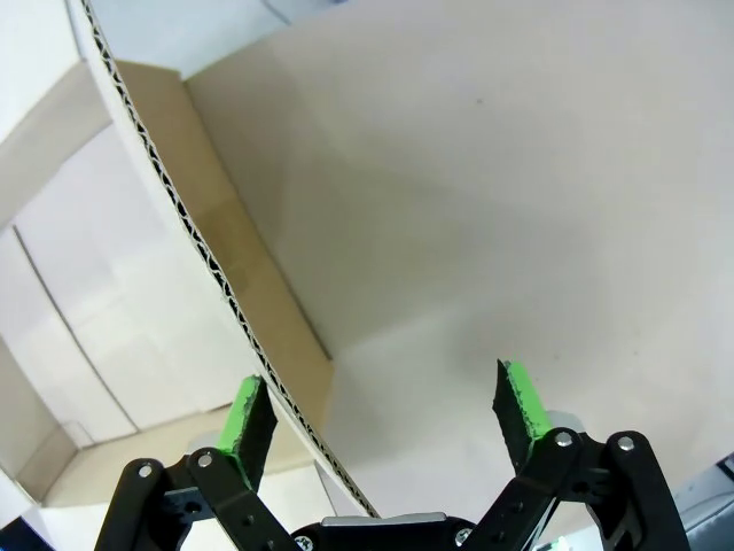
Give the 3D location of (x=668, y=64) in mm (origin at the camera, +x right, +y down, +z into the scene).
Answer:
(232, -169, 234)

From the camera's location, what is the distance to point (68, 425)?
14.81 inches

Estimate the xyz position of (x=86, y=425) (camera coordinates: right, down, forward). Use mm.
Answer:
(-310, 157, 372)

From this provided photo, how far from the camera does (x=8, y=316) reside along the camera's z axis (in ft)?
1.069

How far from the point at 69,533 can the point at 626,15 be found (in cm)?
66.8

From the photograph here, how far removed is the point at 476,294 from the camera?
30.8 centimetres

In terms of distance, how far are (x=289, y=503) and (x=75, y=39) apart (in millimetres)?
292

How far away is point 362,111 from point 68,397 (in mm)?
409

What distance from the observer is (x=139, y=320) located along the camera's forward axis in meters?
0.318

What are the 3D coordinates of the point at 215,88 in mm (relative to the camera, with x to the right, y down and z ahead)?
(-107, -136, 259)

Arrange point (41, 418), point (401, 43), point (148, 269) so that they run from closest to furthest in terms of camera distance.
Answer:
point (401, 43) → point (148, 269) → point (41, 418)

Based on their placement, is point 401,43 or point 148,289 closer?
point 401,43

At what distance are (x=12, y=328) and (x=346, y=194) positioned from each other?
384mm

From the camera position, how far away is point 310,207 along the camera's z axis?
0.289m

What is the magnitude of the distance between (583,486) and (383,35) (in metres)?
0.270

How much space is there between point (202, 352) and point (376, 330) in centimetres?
14.4

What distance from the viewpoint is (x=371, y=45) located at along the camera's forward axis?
0.247m

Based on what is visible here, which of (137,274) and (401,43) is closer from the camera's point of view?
(401,43)

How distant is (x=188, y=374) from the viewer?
1.094ft

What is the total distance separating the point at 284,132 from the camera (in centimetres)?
27.0

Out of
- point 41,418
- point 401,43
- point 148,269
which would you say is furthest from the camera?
point 41,418

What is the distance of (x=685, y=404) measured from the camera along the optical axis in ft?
1.128

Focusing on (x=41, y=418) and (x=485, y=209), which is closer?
(x=485, y=209)
